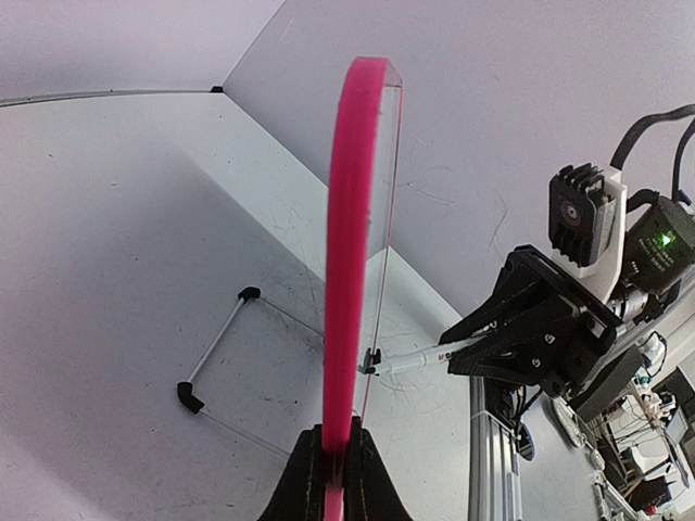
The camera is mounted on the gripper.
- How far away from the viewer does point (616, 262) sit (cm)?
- 18.1 cm
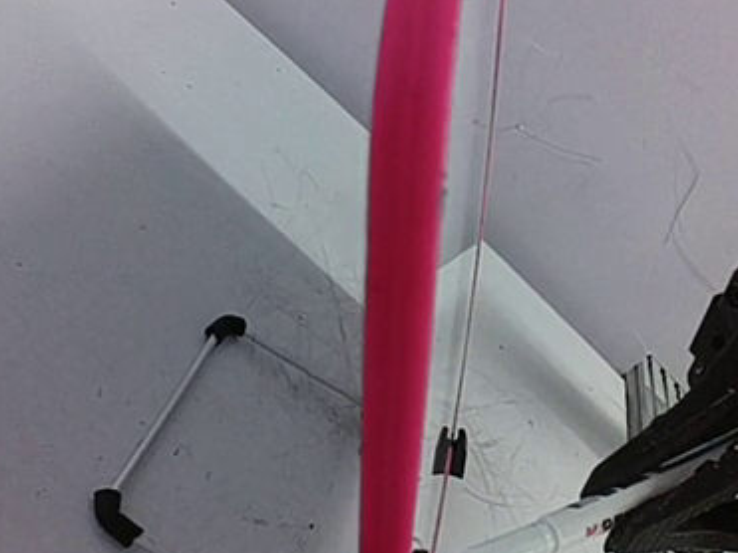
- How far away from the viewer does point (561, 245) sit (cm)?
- 71.3 cm
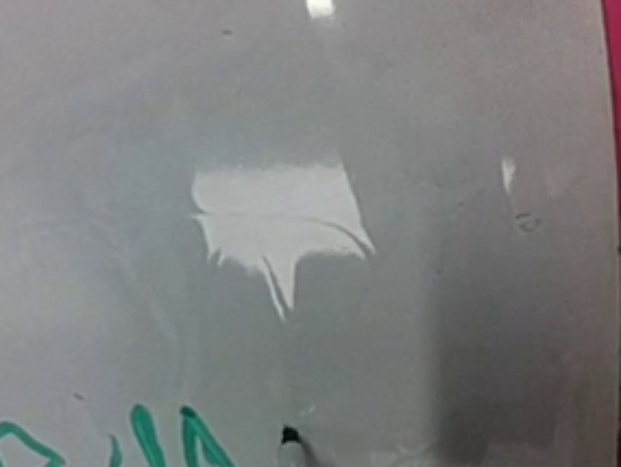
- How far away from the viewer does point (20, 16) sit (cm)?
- 12.7 cm
